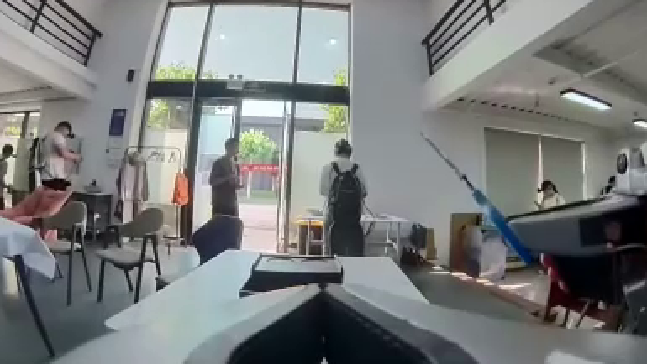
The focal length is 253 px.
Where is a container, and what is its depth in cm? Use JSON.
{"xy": [292, 274], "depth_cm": 63.3}
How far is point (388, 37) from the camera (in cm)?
425.9
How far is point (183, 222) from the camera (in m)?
3.75
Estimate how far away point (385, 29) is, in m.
4.27
